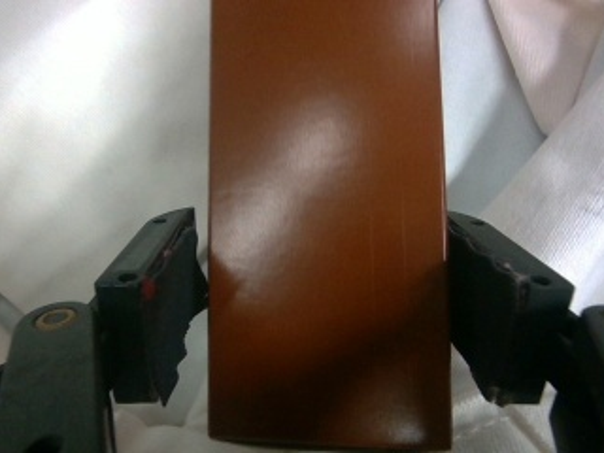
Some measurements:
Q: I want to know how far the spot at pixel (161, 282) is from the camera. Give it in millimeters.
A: roughly 75 mm
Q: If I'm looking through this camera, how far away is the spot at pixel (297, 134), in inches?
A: roughly 3.1 in
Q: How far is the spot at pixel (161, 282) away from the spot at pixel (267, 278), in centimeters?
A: roughly 2.0 cm
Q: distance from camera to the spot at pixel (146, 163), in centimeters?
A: roughly 15.1 cm
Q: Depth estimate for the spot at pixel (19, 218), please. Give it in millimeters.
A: roughly 144 mm
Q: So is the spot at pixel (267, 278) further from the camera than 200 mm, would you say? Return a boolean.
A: false
